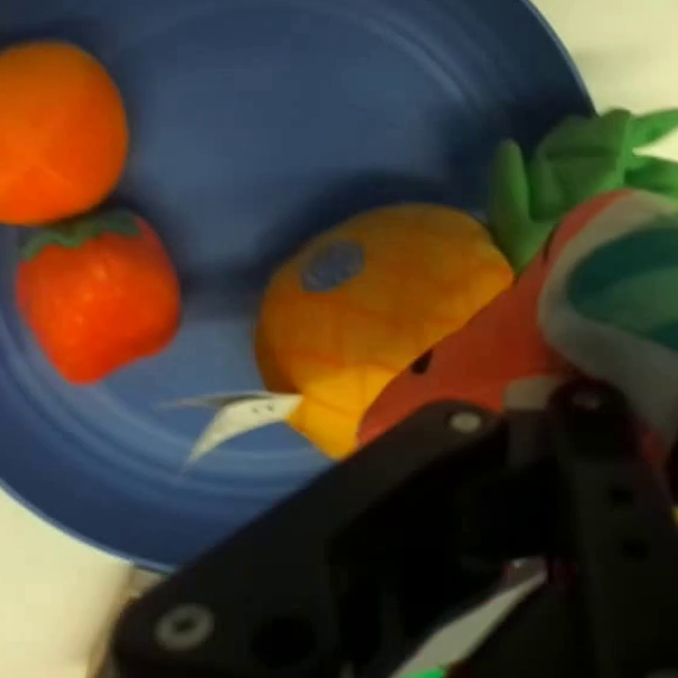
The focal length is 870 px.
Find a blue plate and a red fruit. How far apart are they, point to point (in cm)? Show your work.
Blue plate: pixel (252, 51), depth ≈ 31.3 cm
Red fruit: pixel (99, 305), depth ≈ 28.1 cm
Offset across the image ≈ 9.9 cm
Depth offset = 31.3 - 28.1 = 3.2 cm
Total distance = √(offset across the image² + depth offset²) = √(9.9² + 3.2²) = 10.4 cm
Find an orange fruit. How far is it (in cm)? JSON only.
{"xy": [32, 134], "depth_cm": 25.7}
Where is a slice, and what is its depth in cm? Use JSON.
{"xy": [652, 280], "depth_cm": 13.9}
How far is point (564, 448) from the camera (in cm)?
11.3
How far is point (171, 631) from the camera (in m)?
0.09
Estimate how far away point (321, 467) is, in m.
0.35
